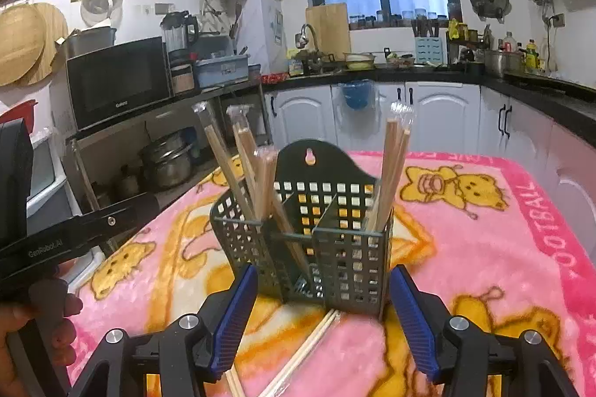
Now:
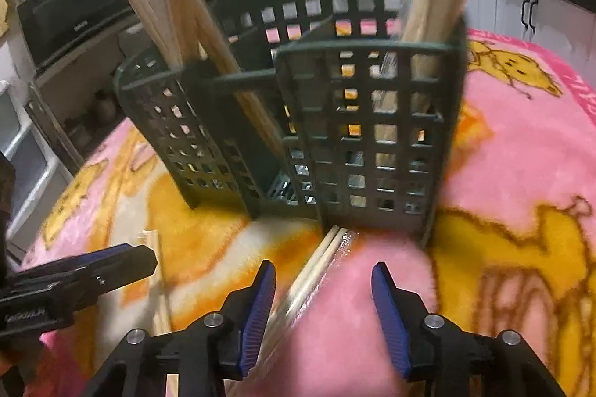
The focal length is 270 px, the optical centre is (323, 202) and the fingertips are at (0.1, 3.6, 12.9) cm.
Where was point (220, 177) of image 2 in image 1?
[269, 279]
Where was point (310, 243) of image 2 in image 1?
[318, 317]
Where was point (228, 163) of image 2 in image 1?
[277, 272]
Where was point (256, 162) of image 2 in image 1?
[290, 272]
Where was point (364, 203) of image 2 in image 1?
[348, 297]
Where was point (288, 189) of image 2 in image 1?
[305, 287]
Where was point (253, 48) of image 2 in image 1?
[291, 205]
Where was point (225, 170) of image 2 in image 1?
[274, 276]
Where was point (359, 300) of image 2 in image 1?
[344, 346]
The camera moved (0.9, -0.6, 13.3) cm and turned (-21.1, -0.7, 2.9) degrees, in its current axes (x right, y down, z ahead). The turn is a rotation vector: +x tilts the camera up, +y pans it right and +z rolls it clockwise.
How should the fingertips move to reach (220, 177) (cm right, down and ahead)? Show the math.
Match in image 1: (269, 279)
Lens distortion: small
Corrected for the turn = (269, 279) rotated by (21.1, 0.7, -2.9) degrees = (276, 180)
Disparity in x = 276 - 220 = 56 px
Pixels from centre = 276 - 323 = -47 px
Depth = (focal length · move right - pixels from centre · move ahead) / disparity = (270 · 0.9 - (-47) · 13.3) / 56 = (243 - (-625.1)) / 56 = 868.1 / 56 = 15.5 cm
Right of the camera ≈ -6.2 cm
Down from the camera ≈ -1.5 cm
Offset = (right, down, depth) - fingertips = (-6.2, -1.5, 15.5) - (0.1, 3.6, 12.9) = (-6.3, -5.1, 2.6) cm
Is that point where the fingertips would close? no
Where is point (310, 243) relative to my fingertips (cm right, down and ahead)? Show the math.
Match in image 1: (318, 317)
Lens distortion: too large to triangulate
Depth ≈ 15.4 cm
Right of the camera = (x - centre x) · depth / focal length = (310 - 323) · 15.4 / 270 = -0.7 cm
Down from the camera = (y - centre y) · depth / focal length = (243 - 202) · 15.4 / 270 = 2.3 cm
Offset = (right, down, depth) - fingertips = (-0.7, 2.3, 15.4) - (0.1, 3.6, 12.9) = (-0.8, -1.3, 2.5) cm
Is that point where the fingertips would close? no
